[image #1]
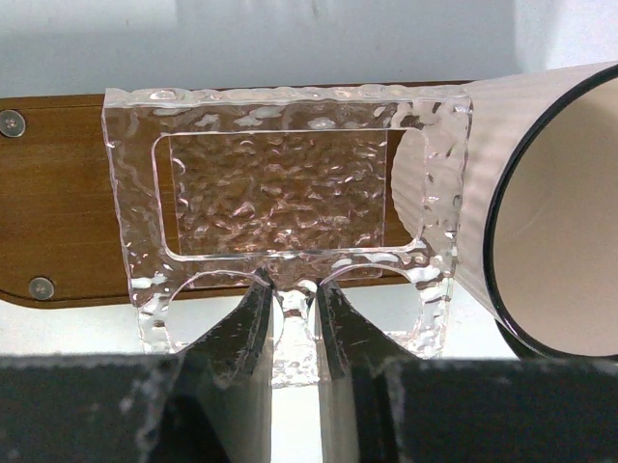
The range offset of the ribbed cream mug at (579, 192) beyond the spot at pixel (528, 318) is four centimetres.
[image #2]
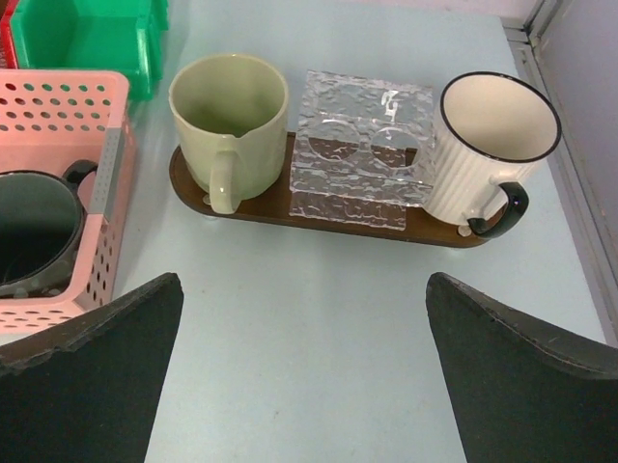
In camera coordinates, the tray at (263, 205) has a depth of thirty-six centimetres.
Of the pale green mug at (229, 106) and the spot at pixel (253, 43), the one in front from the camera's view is the pale green mug at (229, 106).
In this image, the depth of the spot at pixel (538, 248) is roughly thirty-nine centimetres.
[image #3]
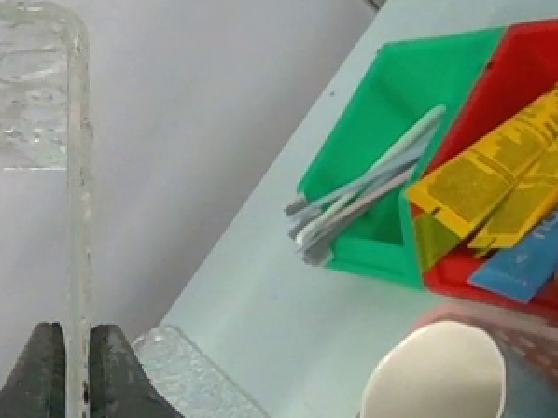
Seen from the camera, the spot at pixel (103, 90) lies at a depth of eighty-one centimetres.
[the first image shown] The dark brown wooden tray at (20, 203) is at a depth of nineteen centimetres.
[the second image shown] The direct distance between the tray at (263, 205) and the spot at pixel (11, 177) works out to eighteen centimetres.
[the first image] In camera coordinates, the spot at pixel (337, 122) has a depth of eleven centimetres.
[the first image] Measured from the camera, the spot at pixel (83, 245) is nineteen centimetres away.
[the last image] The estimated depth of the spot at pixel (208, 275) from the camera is eighty-two centimetres.
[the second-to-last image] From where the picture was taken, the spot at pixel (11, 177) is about twenty-eight centimetres away.
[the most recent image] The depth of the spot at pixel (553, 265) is forty-eight centimetres.
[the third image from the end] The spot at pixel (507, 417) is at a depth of three centimetres.
